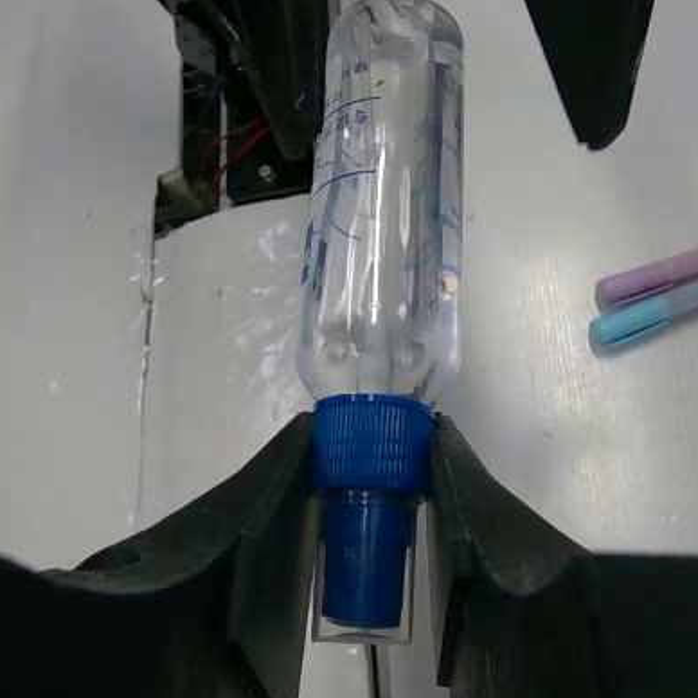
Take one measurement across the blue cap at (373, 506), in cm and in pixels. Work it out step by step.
Real size ≈ 3.8 cm
Endpoints: (373, 396), (373, 626)
Apparent size = 626 − 396 = 230 px
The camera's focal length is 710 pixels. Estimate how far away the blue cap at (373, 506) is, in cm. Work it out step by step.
Depth = focal length × real size / apparent size = 710 × 3.8 / 230 = 11.7 cm
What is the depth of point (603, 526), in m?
0.402
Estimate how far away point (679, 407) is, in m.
0.420
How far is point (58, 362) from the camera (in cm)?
51.8
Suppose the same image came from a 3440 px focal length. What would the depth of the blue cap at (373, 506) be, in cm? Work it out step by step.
Depth = focal length × real size / apparent size = 3440 × 3.8 / 230 = 56.8 cm
